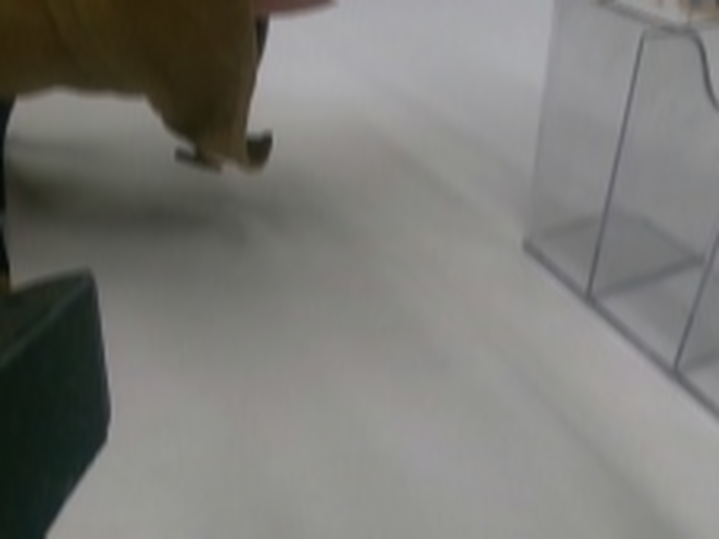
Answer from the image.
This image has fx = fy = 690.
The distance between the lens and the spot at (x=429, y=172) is 328mm.
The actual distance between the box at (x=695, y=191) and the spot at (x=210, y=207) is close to 193mm.
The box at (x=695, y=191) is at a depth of 186mm.
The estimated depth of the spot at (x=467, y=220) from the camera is 293mm.
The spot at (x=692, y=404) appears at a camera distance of 209mm.
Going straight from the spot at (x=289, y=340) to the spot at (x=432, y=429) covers 58mm.
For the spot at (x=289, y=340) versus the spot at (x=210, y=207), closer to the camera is the spot at (x=289, y=340).
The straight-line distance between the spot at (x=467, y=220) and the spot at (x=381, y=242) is 41mm.
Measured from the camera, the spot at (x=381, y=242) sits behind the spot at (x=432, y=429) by 78mm.
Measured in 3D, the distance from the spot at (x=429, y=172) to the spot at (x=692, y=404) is 162mm.
